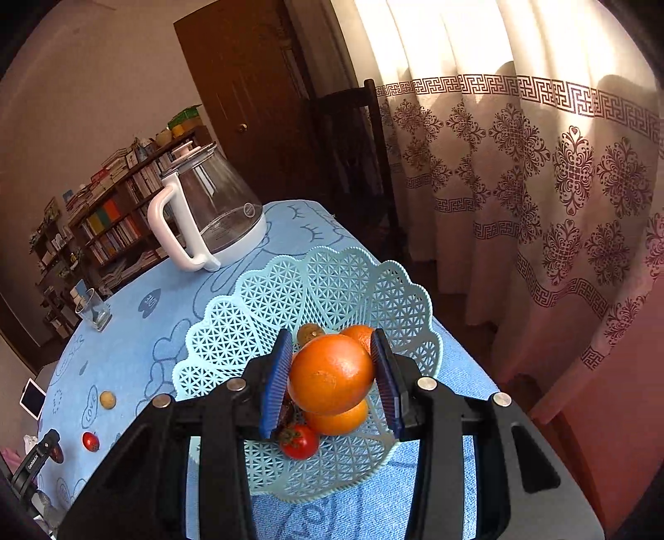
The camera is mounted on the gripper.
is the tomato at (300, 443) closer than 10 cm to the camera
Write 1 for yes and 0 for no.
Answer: 0
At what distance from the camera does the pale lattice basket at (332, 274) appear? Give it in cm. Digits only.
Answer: 24.5
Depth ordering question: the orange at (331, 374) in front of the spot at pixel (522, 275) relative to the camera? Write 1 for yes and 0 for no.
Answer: 1
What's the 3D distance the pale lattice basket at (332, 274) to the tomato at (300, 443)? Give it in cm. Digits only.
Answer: 15.4
